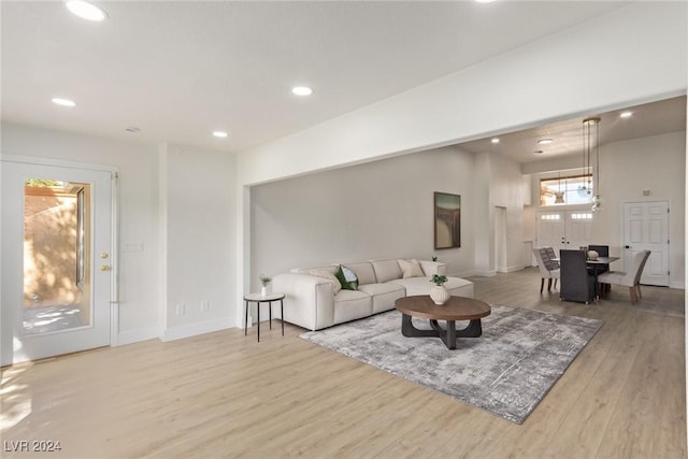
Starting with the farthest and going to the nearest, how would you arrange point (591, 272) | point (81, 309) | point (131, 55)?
1. point (591, 272)
2. point (81, 309)
3. point (131, 55)

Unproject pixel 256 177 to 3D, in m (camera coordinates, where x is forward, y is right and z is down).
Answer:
(4.41, -1.15, -0.68)

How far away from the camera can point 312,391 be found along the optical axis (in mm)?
2867

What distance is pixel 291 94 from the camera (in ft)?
8.92

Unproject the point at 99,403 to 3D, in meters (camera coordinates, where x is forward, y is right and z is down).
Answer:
(2.72, -1.98, 1.41)

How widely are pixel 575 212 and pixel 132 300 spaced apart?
1175cm

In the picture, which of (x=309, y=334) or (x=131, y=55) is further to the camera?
(x=309, y=334)

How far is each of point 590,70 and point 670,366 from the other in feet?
10.6

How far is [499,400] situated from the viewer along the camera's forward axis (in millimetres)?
2666

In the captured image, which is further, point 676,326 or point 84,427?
point 676,326

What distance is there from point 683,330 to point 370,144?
4.83 metres

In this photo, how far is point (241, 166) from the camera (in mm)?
4746

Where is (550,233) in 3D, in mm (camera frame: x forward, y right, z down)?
(11039, 6808, 141)

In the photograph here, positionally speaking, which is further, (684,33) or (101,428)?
(101,428)

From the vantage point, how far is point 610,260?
6258 millimetres

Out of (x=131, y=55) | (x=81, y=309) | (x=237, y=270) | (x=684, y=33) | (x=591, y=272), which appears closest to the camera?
(x=684, y=33)

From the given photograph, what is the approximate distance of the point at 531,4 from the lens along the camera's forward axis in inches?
65.7

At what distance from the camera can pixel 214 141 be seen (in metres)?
4.15

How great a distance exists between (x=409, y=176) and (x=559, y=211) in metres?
6.55

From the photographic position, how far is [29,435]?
7.57ft

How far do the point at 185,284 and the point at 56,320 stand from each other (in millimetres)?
1348

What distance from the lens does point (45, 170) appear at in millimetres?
3680

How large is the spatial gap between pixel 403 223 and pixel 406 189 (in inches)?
29.2
